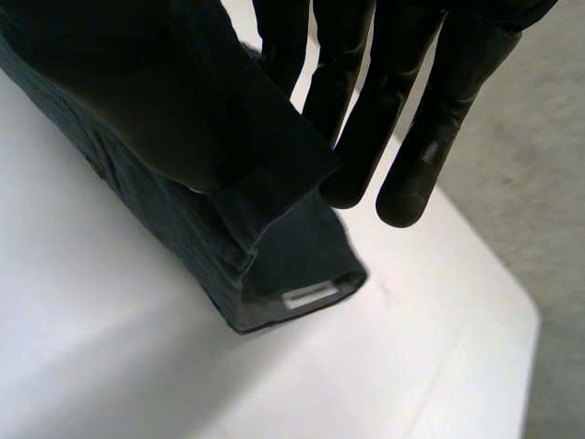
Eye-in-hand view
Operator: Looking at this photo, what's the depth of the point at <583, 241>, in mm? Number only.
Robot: 640
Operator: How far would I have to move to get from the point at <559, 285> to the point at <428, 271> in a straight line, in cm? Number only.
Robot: 33.7
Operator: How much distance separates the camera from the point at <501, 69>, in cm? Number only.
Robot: 64.0
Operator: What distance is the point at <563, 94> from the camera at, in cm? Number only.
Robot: 60.0
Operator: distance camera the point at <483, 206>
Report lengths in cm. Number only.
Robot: 72.2
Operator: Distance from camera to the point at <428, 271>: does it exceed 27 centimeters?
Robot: Yes.
